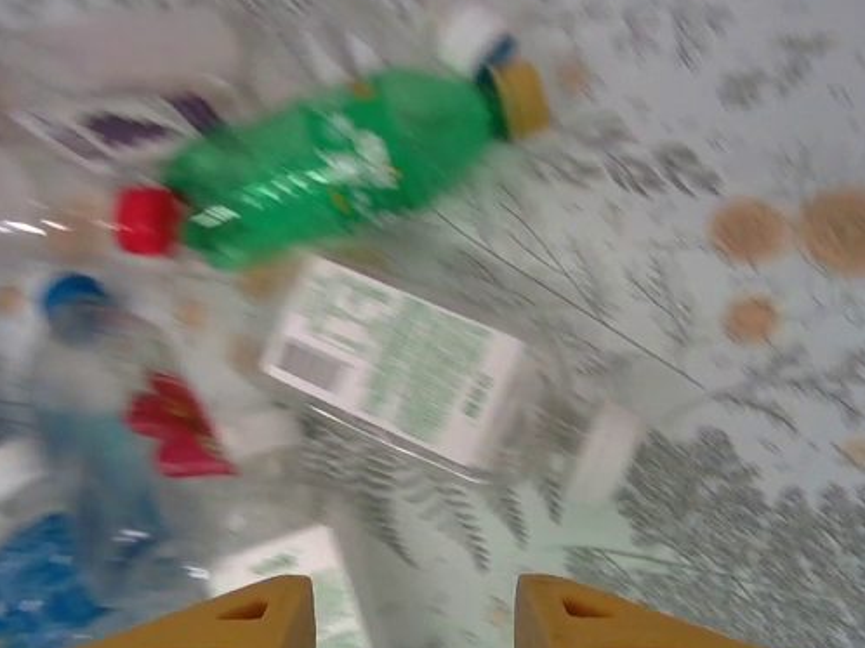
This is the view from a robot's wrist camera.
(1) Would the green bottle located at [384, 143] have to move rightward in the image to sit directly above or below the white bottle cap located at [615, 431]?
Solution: Yes
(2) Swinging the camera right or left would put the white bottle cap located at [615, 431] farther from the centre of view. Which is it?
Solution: Left
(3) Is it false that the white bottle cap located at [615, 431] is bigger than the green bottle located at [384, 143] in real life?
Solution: Yes
